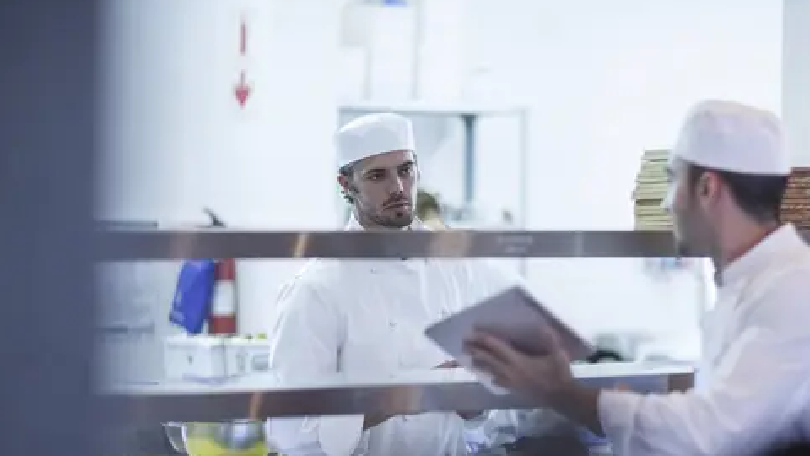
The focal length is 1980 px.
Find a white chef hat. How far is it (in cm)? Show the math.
Location: (733, 139)
Edges: (680, 130), (785, 147)
Size in the image = √((785 − 680)² + (147 − 130)²) = 106 px
Real size ≈ 19.0 cm
Distance = focal length × real size / size in the image = 1980 × 19.0 / 106 = 354.9 cm
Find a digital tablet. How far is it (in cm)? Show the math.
Location: (507, 326)
Edges: (427, 328), (591, 347)
Size in the image = √((591 − 427)² + (347 − 328)²) = 165 px
Real size ≈ 26.4 cm
Distance = focal length × real size / size in the image = 1980 × 26.4 / 165 = 316.8 cm
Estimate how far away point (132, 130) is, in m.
1.971
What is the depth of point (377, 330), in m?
5.212
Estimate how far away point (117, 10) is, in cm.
196.8
